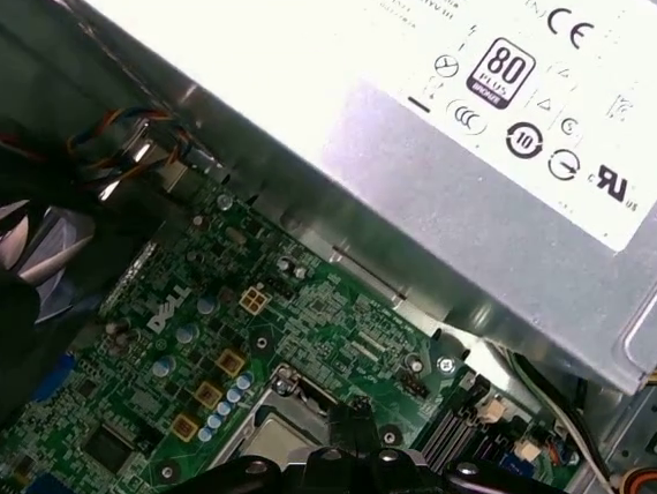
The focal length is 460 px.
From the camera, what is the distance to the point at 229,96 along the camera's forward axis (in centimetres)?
8.4

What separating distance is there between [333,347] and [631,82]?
16.8 cm

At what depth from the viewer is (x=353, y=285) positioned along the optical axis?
0.734ft

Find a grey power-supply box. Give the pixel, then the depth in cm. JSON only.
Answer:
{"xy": [417, 167], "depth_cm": 8.3}

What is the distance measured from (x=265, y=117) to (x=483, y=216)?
44 millimetres

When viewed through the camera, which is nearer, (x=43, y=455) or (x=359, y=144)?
(x=359, y=144)

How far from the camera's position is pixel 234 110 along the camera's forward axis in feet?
0.277

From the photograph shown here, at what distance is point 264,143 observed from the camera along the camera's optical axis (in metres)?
0.093

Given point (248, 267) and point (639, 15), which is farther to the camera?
point (248, 267)

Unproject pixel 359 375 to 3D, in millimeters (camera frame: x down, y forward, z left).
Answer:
(62, 220, -15)

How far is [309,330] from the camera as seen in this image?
22.2 cm

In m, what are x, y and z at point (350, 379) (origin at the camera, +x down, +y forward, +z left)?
(0.064, 0.220, -0.011)

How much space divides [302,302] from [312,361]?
29mm

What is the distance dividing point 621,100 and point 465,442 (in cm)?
17.8

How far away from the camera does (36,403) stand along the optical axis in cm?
21.9

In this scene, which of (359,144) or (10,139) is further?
(10,139)

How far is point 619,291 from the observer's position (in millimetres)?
81

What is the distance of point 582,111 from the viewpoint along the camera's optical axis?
0.083 metres
